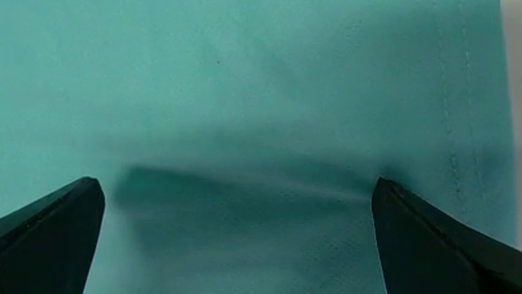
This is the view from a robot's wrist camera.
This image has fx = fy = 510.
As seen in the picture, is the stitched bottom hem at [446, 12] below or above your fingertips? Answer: above
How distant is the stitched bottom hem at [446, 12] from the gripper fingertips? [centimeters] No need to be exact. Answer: ~8cm
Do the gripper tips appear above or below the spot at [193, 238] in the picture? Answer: above
